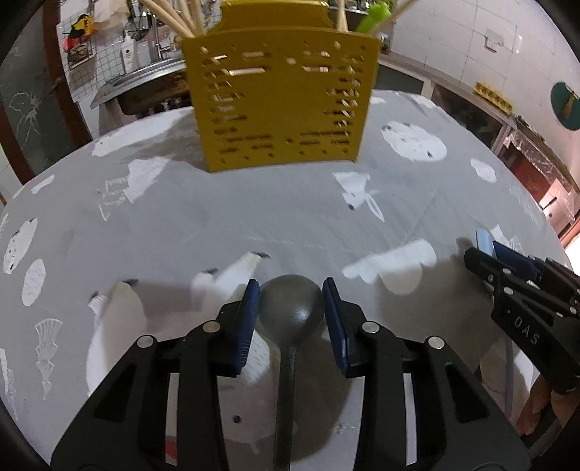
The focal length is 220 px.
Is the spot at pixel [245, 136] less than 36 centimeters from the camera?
yes
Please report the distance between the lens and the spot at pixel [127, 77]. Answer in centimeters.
about 67.2 centimeters
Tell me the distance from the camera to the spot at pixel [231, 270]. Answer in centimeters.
about 13.9 centimeters
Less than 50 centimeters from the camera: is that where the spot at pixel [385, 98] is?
yes
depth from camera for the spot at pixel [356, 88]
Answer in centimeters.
about 15.3 centimeters
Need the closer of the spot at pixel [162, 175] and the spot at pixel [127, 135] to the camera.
the spot at pixel [162, 175]
